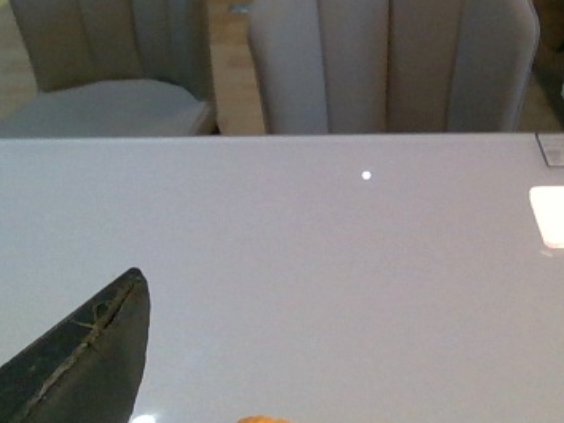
Give the depth of the spot at pixel (499,267) relative to the camera. In centimeters, please.
=> 59.8
closer one? the spot at pixel (550,148) / the spot at pixel (373,258)
=> spot at pixel (373,258)
Determine whether the spot at pixel (321,23) is positioned at a distance of less than 70 centimetres from the camera.
=> Nope
The spot at pixel (96,414) vs the spot at pixel (182,7), which is nearer the lens?
=> spot at pixel (96,414)
What is the distance between the camera and the spot at pixel (505,420)? In centimeters, please.
=> 46.7
